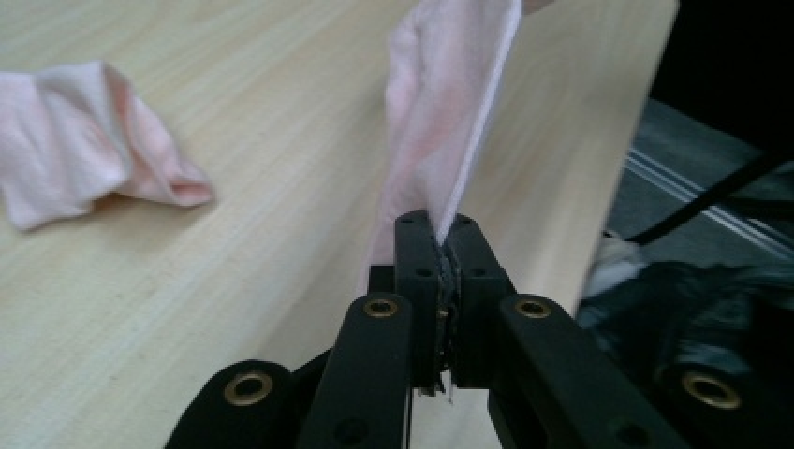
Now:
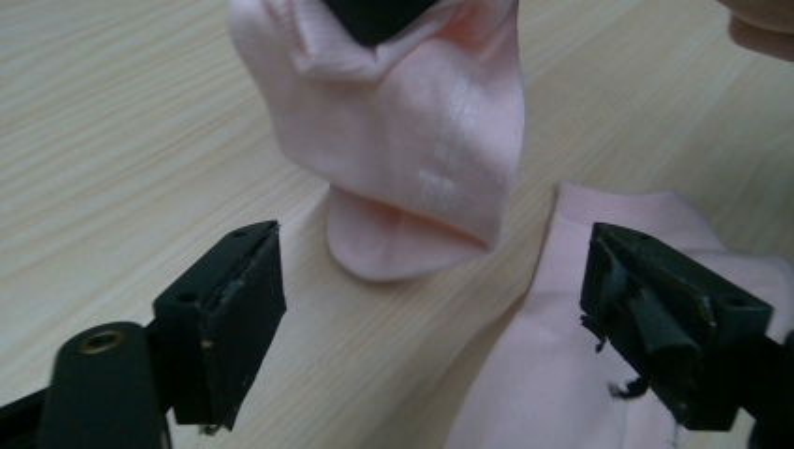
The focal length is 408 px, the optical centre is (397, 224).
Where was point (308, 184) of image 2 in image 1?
hidden
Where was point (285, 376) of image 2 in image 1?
[83, 316]
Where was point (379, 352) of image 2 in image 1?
[179, 279]
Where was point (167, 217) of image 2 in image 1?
out of view
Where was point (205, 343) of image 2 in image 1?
on the gripper
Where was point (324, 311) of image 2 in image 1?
[122, 253]
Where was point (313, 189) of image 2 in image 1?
hidden
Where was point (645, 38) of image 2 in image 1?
out of view
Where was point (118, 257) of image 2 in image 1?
out of view
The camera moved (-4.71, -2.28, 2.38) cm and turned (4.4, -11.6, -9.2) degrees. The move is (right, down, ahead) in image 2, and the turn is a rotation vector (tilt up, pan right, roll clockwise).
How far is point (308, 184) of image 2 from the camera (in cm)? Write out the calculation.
Match in image 1: hidden, so can't triangulate
Depth ≈ 17.7 cm
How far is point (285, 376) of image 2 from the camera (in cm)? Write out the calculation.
Match in image 1: (83, 316)
Lens distortion: small
Without the rotation = (83, 316) rotated by (-4.4, 11.6, 9.2) degrees = (183, 296)
Shift in x = 183 − 285 = -102 px
Pixels from centre = 183 − 397 = -214 px
Depth = (focal length × move right − pixels from centre × move ahead) ÷ shift = (408 × (-4.71) − (-214) × 2.38) ÷ (-102) = (-1921.68 − (-509.32)) ÷ (-102) = -1412.36 ÷ (-102) = 13.8 cm
